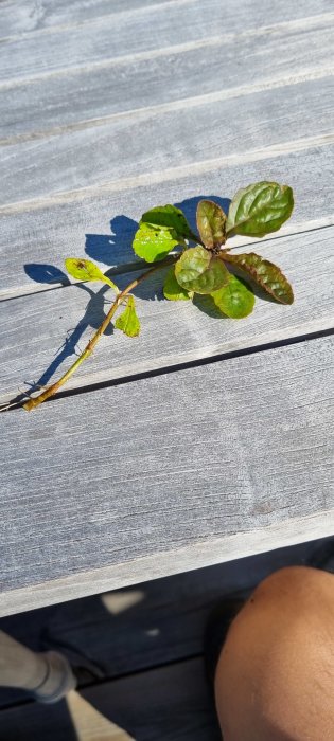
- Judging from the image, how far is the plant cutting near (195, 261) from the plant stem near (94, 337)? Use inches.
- Somewhere around 2 inches.
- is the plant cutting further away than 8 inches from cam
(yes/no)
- Yes
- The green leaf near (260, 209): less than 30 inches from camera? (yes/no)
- Yes
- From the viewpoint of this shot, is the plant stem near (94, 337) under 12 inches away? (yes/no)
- No
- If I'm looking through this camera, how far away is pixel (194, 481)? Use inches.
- Depth: 15 inches.
